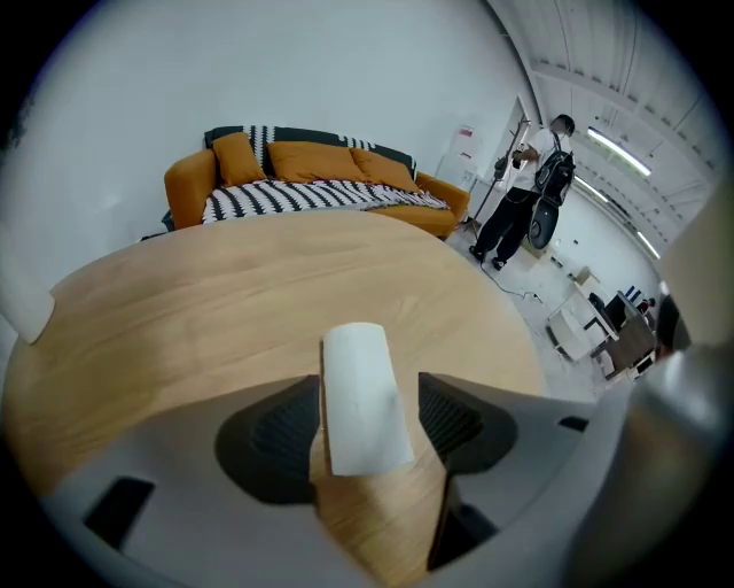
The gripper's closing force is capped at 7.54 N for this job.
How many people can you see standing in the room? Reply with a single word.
One
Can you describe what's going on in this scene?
A gripper is poised with its two dark-tipped fingers on either side of a white object on a round, light wood table. Behind the table is an orange sofa with cushions and a black and white patterned throw. To the right, a person wearing a backpack stands in a bright white room with more furniture further back.
Can you measure the wooden table seen at (229, 311) to the point seen at (362, 396)?
Straight line: 0.147 m.
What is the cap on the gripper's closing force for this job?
7.54 N
depth from camera for the wooden table seen at (229, 311)
About 0.143 m from the camera.
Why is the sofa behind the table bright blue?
The sofa is actually orange, not blue.
